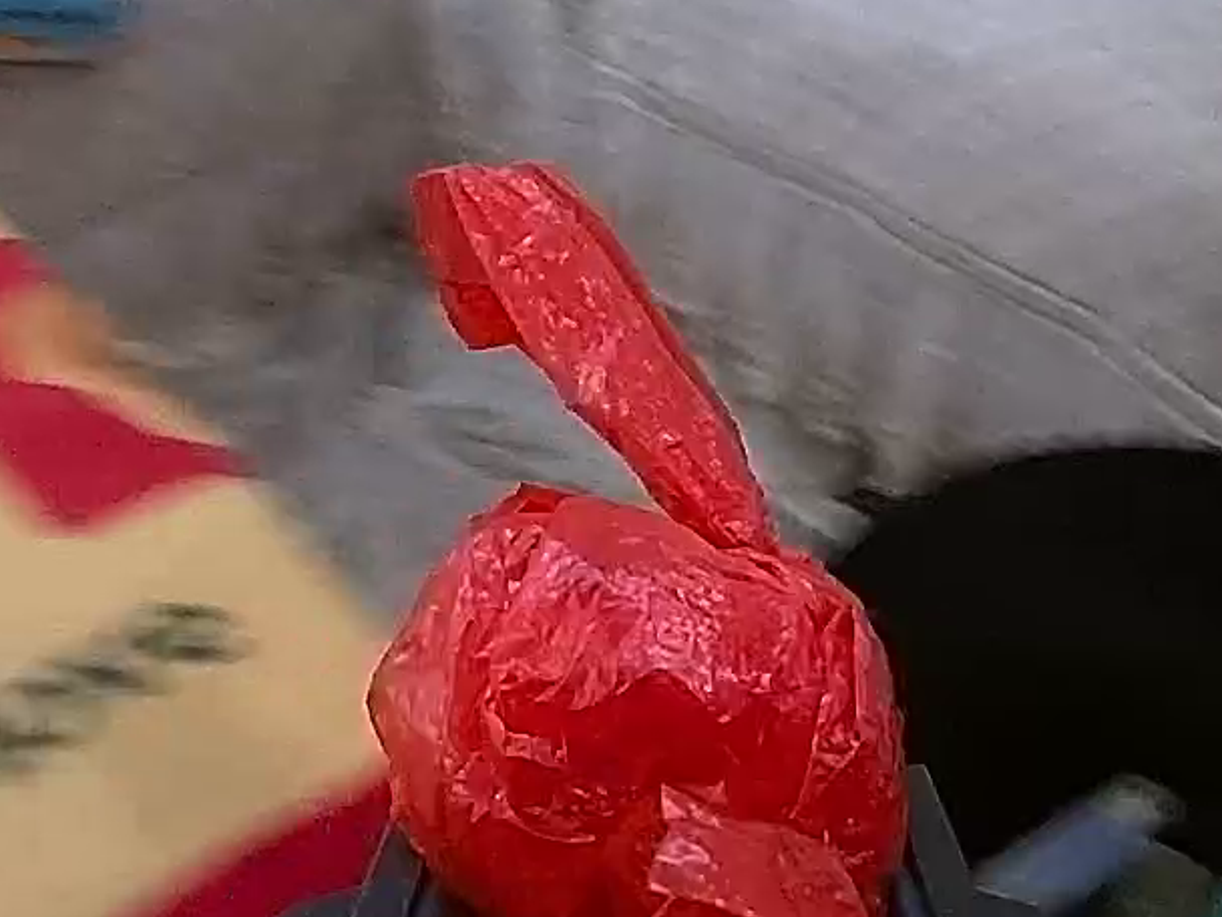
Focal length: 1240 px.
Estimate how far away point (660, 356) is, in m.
0.131
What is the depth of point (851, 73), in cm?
77.9
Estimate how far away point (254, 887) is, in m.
0.182
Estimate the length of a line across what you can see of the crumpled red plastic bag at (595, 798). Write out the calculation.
Actual size ≈ 4.2 cm
Edges: (399, 828), (902, 752)
Apparent size = √((902 − 399)² + (828 − 752)²) = 509 px
